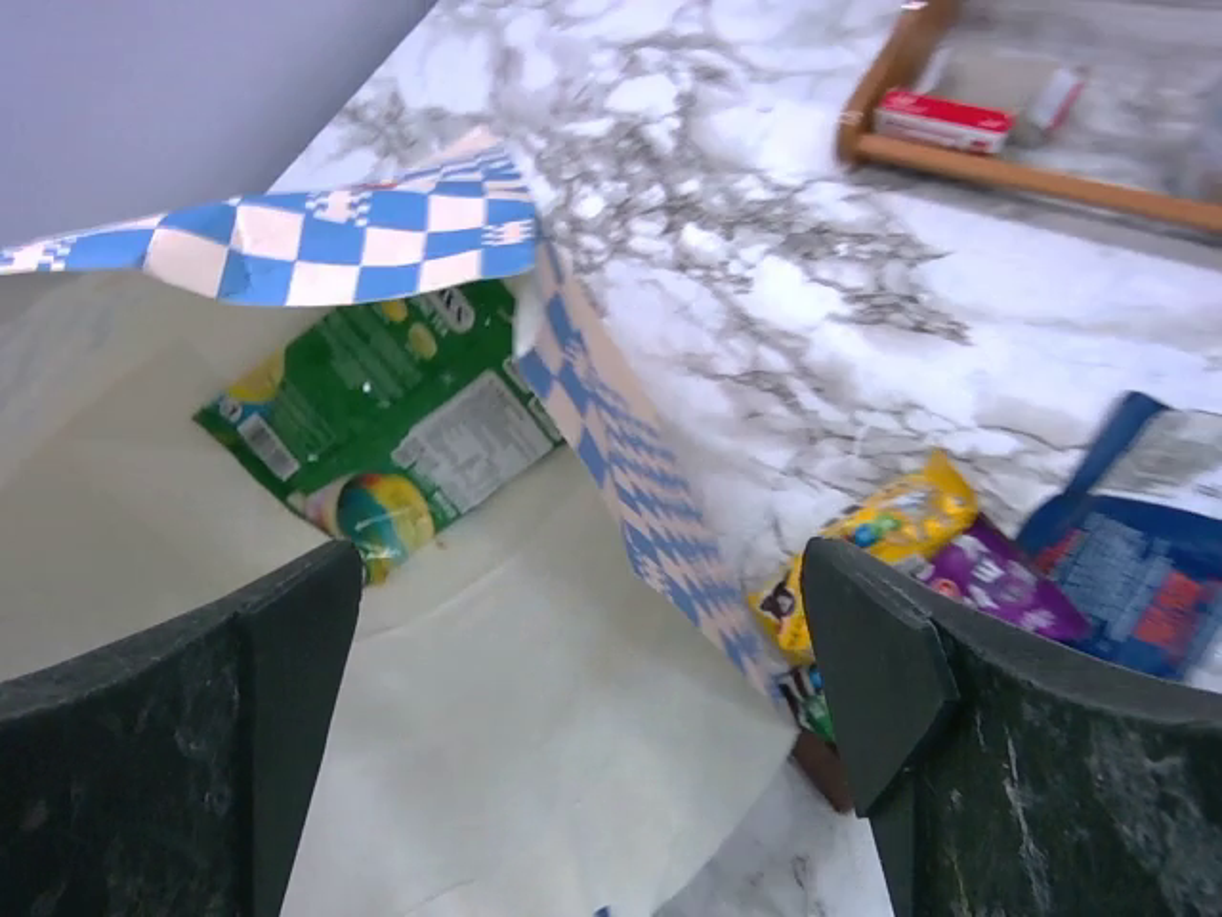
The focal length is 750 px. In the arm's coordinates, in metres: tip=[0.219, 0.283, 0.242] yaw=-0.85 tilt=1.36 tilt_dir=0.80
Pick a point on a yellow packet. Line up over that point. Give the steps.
Yellow packet: at (888, 526)
Going straight down, the gripper lands at: (757, 711)
Error right in the image ≈ 0.068 m
Error up in the image ≈ 0.067 m
Image right, in the arm's axes = (cos(yaw), sin(yaw)) = (cos(-0.85), sin(-0.85)) = (0.660, -0.751)
Image up, in the arm's axes = (-sin(yaw), cos(yaw)) = (0.751, 0.660)
Move = error right * image right + error up * image up = 0.068 * (0.660, -0.751) + 0.067 * (0.751, 0.660) = (0.095, -0.007) m
New position = tip + move = (0.219, 0.283) + (0.095, -0.007) = (0.314, 0.276) m
Length of the move = sqrt(0.095^2 + (-0.007)^2) = 0.095 m
Lined up before moving (within 0.02 m)? 0.095 >= 0.02, so no
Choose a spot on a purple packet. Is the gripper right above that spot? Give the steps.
Purple packet: at (993, 575)
Going straight down, the gripper lands at: (757, 711)
Error right in the image ≈ 0.104 m
Error up in the image ≈ 0.040 m
Image right, in the arm's axes = (cos(yaw), sin(yaw)) = (cos(-0.85), sin(-0.85)) = (0.660, -0.751)
Image up, in the arm's axes = (-sin(yaw), cos(yaw)) = (0.751, 0.660)
Move = error right * image right + error up * image up = 0.104 * (0.660, -0.751) + 0.040 * (0.751, 0.660) = (0.099, -0.052) m
New position = tip + move = (0.219, 0.283) + (0.099, -0.052) = (0.318, 0.231) m
Length of the move = sqrt(0.099^2 + (-0.052)^2) = 0.112 m
Lined up (within 0.02 m)? 0.112 >= 0.02, so no
